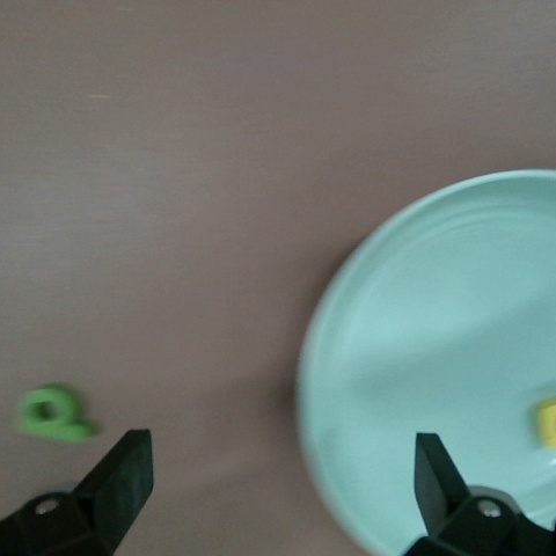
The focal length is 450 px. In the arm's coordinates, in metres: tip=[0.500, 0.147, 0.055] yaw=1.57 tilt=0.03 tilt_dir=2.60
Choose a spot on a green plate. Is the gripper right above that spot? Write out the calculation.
Green plate: pixel (465, 302)
Spot straight below the gripper: (292, 387)
Offset right in the image ≈ 0.085 m
Offset up in the image ≈ 0.042 m
Image right, in the arm's axes = (cos(yaw), sin(yaw)) = (cos(1.57), sin(1.57)) = (0.001, 1.000)
Image up, in the arm's axes = (-sin(yaw), cos(yaw)) = (-1.000, 0.001)
Move = offset right × image right + offset up × image up = 0.085 × (0.001, 1.000) + 0.042 × (-1.000, 0.001) = (-0.042, 0.085) m
New position = tip + move = (0.500, 0.147) + (-0.042, 0.085) = (0.458, 0.232) m
Length of the move = √((-0.042)² + 0.085²) = 0.095 m
Lined up (within 0.02 m)? 0.095 ≥ 0.02, so no
